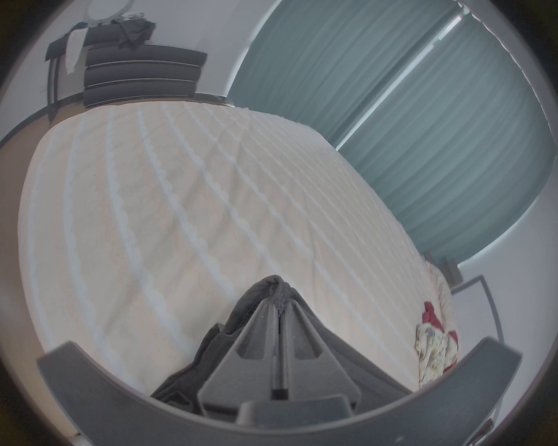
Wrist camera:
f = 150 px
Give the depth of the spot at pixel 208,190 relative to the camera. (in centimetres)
~24.0 cm

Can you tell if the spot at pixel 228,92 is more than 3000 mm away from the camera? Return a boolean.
false

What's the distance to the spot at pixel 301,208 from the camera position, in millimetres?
~355 mm

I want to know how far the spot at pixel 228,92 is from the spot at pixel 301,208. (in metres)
~2.274 m

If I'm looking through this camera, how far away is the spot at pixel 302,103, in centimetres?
~125.2 cm

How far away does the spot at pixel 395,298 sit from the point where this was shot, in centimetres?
~38.0 cm

